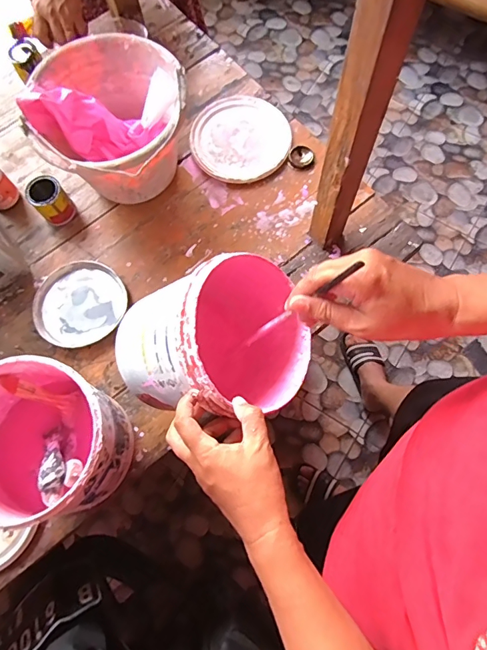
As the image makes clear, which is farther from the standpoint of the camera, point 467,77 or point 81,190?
point 467,77

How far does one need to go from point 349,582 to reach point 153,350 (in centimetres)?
34.8

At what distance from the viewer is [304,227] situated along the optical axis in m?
0.73

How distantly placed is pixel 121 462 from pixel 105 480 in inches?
1.60

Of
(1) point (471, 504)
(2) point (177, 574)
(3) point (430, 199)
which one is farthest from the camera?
(3) point (430, 199)

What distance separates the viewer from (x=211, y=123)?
806 mm

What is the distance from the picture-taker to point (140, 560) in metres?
1.17

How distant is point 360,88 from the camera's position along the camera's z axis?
16.28 inches

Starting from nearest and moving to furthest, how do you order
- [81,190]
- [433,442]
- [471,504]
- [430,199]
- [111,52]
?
1. [471,504]
2. [433,442]
3. [111,52]
4. [81,190]
5. [430,199]

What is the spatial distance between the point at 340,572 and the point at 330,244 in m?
0.47

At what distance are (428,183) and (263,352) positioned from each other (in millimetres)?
1337

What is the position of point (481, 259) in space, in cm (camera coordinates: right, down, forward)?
(83.7, -22.9, 150.7)

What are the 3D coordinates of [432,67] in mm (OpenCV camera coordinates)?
(781, -1062, 1768)

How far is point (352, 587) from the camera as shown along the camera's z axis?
48.2 centimetres

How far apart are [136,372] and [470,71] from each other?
1.95m

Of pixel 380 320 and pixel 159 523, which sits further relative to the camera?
pixel 159 523

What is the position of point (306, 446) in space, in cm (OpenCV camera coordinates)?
(19.8, 38.0, 134.2)

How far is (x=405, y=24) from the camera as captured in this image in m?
0.36

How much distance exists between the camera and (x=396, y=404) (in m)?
1.17

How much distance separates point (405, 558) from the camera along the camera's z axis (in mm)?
394

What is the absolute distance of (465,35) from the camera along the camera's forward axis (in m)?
1.85

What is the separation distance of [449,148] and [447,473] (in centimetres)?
163.0

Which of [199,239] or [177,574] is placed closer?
[199,239]
